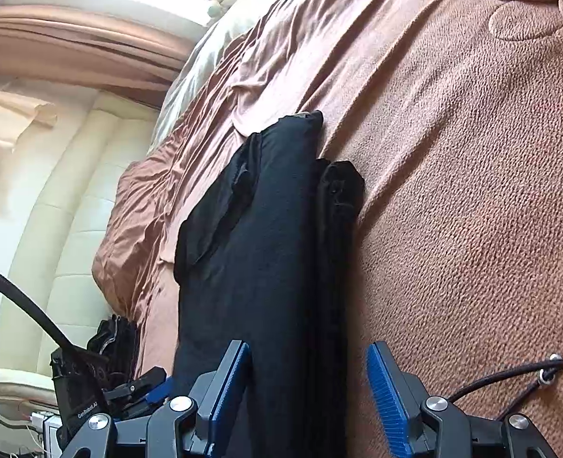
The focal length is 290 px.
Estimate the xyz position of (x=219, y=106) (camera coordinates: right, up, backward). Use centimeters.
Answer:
(-11.1, 21.7, -49.5)

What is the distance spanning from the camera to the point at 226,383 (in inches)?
3.48

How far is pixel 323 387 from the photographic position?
0.111 meters

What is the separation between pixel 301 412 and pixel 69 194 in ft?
5.203

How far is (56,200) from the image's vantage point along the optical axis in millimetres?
1186

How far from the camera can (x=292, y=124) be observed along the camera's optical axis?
0.604 feet

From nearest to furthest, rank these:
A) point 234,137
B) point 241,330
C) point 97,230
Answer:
point 241,330
point 234,137
point 97,230

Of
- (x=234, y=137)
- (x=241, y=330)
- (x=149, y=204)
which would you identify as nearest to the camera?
(x=241, y=330)

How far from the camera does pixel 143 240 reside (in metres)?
0.766

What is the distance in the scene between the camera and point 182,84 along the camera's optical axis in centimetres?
113.3

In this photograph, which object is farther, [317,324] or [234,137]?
[234,137]

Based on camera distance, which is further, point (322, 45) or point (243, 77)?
point (243, 77)

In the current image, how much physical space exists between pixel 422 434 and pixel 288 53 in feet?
1.233

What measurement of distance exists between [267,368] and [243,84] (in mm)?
408

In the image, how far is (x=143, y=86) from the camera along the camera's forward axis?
4.867ft

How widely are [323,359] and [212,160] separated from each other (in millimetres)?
408

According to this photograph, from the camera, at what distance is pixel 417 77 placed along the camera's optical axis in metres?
0.128

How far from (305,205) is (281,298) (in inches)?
1.80

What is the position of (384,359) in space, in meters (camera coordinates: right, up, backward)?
(0.034, -0.043, -0.089)

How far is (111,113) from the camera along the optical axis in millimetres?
1562

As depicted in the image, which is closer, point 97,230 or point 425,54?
point 425,54

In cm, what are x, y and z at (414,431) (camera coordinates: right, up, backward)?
(3.3, -5.0, -5.8)

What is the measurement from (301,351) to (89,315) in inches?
49.32
